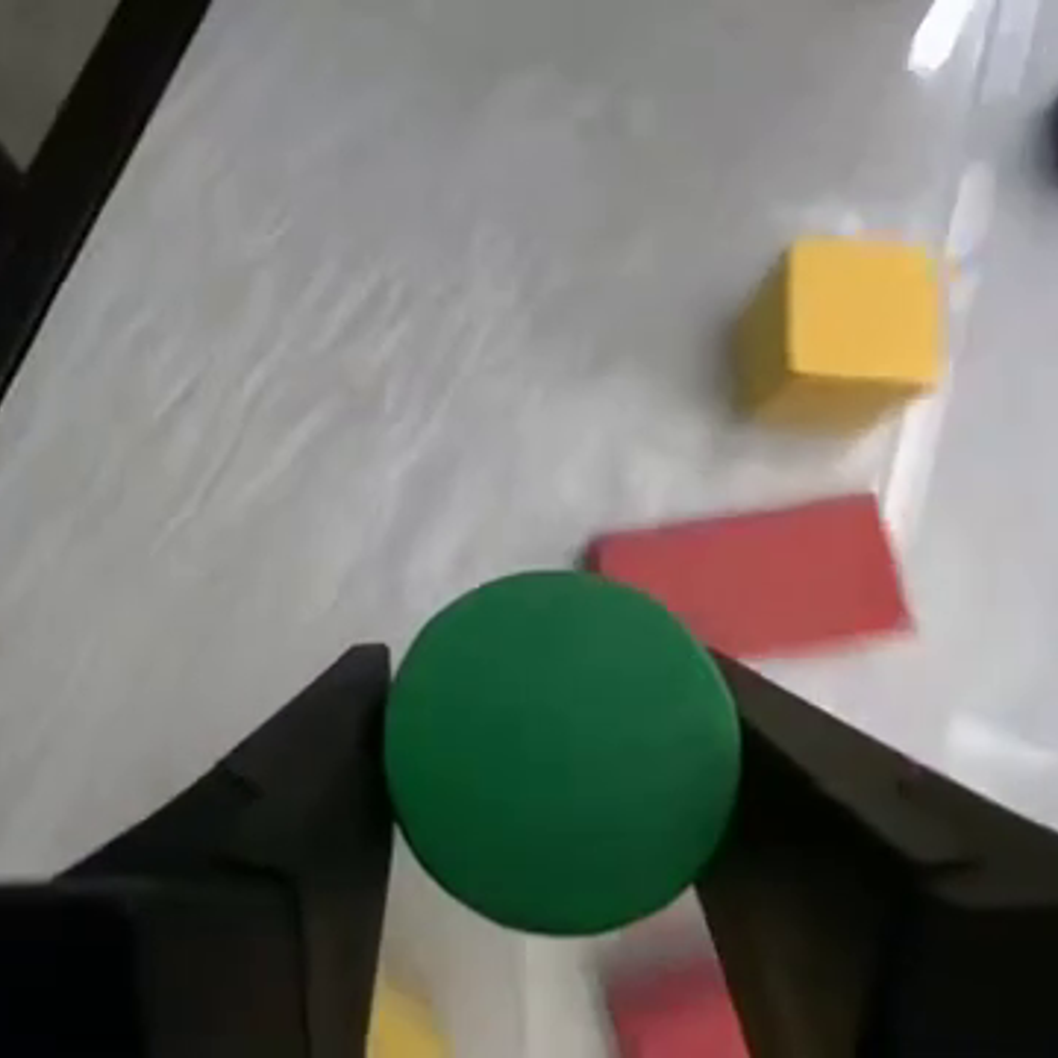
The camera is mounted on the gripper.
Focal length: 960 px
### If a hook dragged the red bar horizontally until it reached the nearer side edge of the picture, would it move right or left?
right

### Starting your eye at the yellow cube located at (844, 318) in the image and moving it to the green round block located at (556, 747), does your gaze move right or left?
left

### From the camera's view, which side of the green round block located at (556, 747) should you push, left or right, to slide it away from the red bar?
right

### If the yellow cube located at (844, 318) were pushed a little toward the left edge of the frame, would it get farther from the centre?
no

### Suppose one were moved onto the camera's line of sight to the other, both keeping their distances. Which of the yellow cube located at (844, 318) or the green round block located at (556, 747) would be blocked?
the yellow cube

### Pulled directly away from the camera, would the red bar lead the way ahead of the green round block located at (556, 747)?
yes

